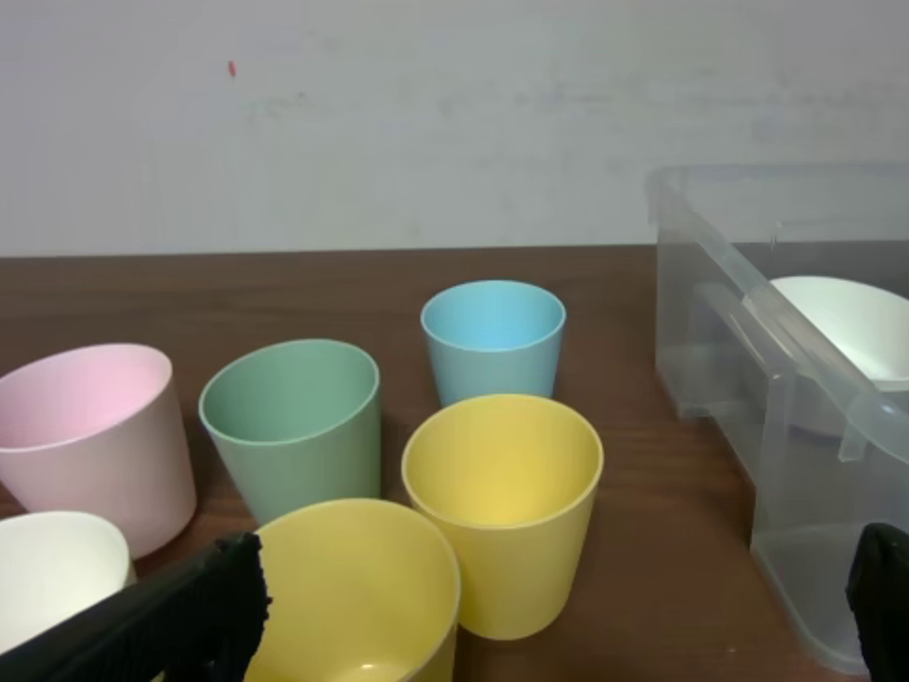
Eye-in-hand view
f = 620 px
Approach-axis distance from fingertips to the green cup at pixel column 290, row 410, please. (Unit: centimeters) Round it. Still 19 centimeters.
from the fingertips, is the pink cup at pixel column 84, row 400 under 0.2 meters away No
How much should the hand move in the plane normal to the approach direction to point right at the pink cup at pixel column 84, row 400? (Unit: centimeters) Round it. In gripper coordinates, pointing the fingers straight at the pink cup at pixel column 84, row 400 calls for a shift of 23 centimeters to the left and 9 centimeters down.
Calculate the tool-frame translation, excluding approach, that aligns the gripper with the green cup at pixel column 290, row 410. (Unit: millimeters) In gripper coordinates, pointing the fingers straight at the green cup at pixel column 290, row 410 calls for a shift of 130 millimeters to the left and 96 millimeters down.
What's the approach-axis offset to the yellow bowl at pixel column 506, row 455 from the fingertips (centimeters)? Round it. Looks like 16 centimeters.
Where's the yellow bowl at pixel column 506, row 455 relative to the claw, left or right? My answer: left.
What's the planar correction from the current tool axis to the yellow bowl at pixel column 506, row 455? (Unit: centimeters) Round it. The gripper should go 2 centimeters to the left and 10 centimeters down.
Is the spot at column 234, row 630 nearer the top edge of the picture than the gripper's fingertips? No.
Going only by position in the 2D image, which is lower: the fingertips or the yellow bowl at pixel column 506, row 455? In the 2D image, the fingertips appear lower than the yellow bowl at pixel column 506, row 455.
